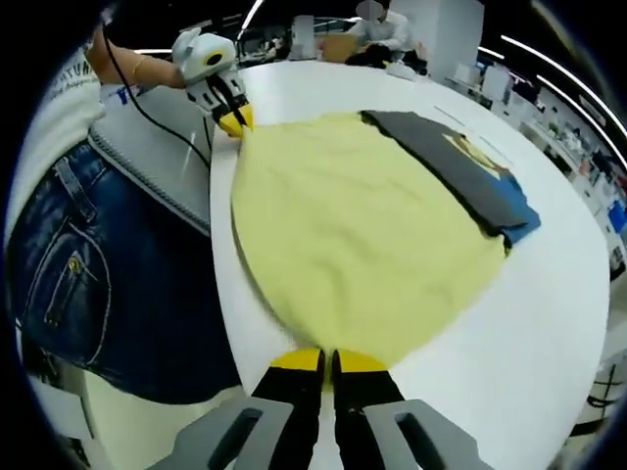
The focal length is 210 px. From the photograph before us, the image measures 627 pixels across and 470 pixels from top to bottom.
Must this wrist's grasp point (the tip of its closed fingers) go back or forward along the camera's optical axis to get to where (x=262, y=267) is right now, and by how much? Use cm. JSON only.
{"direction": "forward", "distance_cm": 2.4}

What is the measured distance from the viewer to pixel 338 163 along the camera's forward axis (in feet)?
0.76

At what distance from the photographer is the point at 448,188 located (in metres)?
0.22

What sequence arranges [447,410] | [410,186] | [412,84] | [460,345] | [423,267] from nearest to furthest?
1. [447,410]
2. [460,345]
3. [423,267]
4. [410,186]
5. [412,84]

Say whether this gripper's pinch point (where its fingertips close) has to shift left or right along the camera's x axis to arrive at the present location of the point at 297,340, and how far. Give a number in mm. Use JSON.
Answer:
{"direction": "left", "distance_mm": 29}

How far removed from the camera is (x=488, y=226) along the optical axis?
0.18 meters

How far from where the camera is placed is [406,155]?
248mm

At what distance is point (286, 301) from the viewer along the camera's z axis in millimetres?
137

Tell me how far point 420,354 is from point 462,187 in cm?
20.7

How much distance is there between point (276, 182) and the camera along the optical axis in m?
0.21

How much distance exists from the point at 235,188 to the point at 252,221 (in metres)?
0.06

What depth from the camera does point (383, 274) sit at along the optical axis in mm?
152

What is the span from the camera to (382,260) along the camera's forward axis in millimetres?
158

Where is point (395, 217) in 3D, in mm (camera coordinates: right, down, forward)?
(67, -32, 185)

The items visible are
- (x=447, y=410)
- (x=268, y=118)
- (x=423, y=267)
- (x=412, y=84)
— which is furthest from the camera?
(x=412, y=84)

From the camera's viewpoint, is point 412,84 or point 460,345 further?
point 412,84

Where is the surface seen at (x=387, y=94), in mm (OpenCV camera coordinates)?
(180, -448, 444)

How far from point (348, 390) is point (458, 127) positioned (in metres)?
0.55

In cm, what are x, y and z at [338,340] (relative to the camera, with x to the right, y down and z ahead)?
(0.9, 5.5, 12.2)

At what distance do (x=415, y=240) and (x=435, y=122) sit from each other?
34.7 cm

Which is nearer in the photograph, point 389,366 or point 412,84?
point 389,366

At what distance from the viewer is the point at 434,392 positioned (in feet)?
0.34

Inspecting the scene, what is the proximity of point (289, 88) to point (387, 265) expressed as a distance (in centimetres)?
58.9

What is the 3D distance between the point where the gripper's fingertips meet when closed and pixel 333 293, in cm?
3.1

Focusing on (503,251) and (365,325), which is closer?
(365,325)

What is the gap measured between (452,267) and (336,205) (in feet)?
0.39

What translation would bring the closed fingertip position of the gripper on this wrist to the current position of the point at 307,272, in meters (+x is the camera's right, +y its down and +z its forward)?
(-0.023, -0.041, 0.022)
